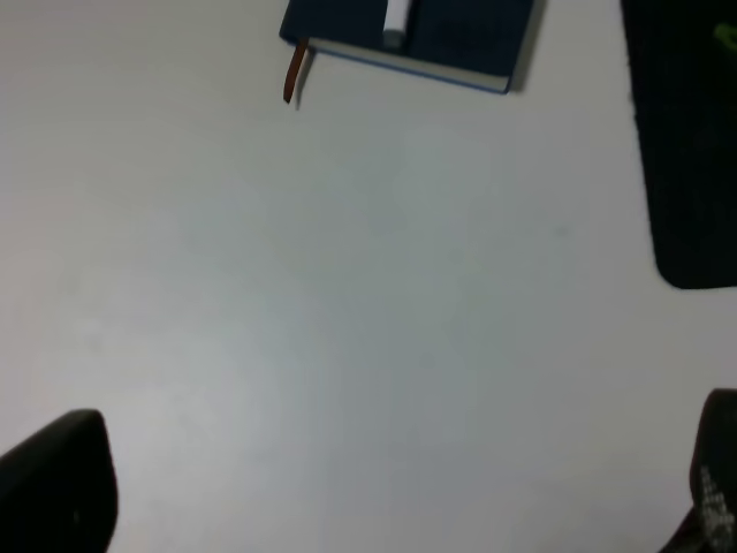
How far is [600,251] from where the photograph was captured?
1.387 feet

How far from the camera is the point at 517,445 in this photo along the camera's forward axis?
0.399 metres

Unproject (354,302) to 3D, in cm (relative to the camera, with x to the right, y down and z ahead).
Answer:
(-1.3, 1.3, 42.9)

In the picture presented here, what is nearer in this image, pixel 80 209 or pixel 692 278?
pixel 692 278

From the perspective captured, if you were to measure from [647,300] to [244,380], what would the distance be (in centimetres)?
24.5

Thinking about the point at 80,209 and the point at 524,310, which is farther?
the point at 80,209

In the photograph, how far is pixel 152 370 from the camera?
43.3 cm

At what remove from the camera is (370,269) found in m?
0.433

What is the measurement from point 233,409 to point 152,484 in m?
0.063

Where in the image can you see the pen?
(397, 17)

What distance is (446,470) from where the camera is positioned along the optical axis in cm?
39.9

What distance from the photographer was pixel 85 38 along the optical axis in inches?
19.40

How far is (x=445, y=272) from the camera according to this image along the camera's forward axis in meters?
0.428

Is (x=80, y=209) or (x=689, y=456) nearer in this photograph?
(x=689, y=456)

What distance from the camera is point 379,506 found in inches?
15.64

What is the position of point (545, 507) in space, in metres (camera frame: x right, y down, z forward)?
(0.094, 0.126, 0.390)

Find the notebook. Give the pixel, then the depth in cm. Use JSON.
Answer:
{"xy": [461, 35], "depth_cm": 44.4}

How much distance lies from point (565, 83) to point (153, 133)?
27.3 cm

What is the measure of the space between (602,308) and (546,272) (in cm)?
3.8
